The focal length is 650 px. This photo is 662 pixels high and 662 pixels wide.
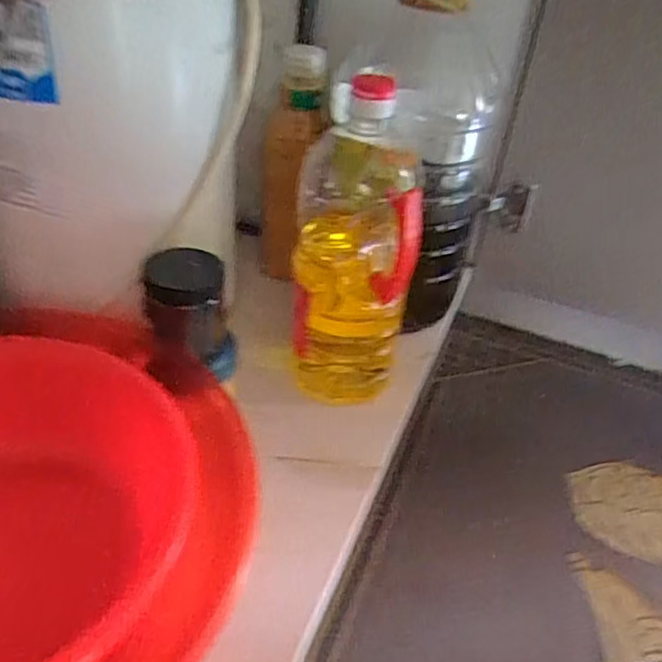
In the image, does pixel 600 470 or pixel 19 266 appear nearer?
pixel 19 266

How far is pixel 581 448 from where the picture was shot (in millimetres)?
755

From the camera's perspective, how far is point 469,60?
0.590 metres

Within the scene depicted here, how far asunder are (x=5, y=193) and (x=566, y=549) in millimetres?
588

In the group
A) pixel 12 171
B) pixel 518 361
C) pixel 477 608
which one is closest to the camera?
pixel 12 171

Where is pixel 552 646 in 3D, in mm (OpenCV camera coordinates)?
(184, 262, 545)

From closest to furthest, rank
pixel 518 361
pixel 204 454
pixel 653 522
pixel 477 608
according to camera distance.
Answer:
pixel 204 454 < pixel 477 608 < pixel 653 522 < pixel 518 361

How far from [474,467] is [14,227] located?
51.8 centimetres

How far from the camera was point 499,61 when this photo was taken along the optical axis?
0.619m

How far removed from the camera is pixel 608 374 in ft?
2.696

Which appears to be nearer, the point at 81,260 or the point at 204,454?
the point at 204,454

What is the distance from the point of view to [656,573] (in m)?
0.602

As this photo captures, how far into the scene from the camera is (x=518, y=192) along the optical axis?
0.749 metres

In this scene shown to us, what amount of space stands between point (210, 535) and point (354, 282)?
0.238m

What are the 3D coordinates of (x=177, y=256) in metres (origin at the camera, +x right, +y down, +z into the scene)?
(-0.122, -0.059, 0.520)

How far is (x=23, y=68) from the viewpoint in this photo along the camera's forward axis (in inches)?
17.85

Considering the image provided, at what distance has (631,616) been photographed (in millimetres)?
565

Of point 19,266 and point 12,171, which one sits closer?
point 12,171

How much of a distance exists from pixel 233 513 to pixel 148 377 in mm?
125

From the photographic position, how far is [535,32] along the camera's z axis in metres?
0.622

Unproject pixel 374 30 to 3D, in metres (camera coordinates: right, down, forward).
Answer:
(0.043, -0.292, 0.637)

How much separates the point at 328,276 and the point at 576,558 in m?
0.350

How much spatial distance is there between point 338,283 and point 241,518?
212 millimetres
